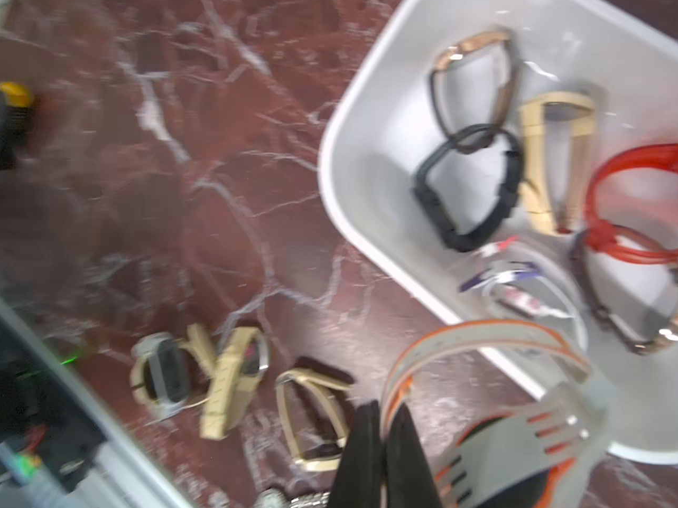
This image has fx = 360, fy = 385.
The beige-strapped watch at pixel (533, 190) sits 0.214 meters from the camera.
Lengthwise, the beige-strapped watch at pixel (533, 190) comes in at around 0.079 meters.
